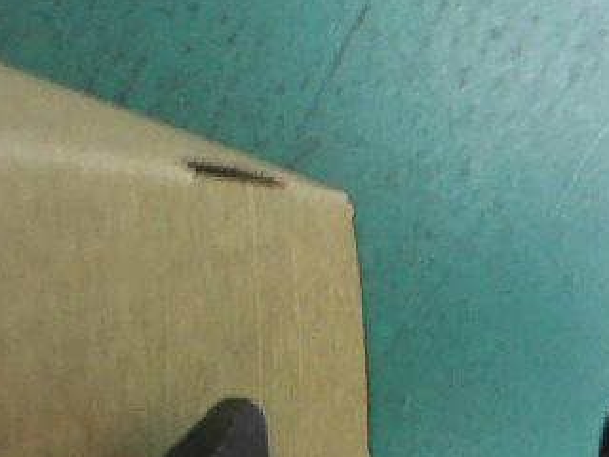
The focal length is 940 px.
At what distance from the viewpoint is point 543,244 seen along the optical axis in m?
0.249

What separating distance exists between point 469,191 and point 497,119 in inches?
0.83

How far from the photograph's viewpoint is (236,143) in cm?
26.8

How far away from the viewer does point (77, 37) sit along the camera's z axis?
27.8cm

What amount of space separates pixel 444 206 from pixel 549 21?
57 mm

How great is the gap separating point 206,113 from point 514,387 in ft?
0.377

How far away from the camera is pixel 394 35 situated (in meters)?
0.257

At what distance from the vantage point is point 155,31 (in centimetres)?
27.2

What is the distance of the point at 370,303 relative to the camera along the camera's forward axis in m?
0.261

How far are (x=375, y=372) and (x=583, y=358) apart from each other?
0.187ft

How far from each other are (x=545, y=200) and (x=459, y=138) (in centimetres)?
2.9

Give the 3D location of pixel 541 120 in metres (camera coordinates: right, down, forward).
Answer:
(0.064, -0.029, 0.248)

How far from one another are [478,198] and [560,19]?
5.3 centimetres

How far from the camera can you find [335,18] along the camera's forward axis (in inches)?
10.26

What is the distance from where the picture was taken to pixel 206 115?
0.270m

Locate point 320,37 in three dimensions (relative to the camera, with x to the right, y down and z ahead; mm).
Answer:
(5, -53, 262)

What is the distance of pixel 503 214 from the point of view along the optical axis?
0.251m

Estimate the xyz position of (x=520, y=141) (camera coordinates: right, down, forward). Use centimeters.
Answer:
(5.8, -2.4, 25.0)
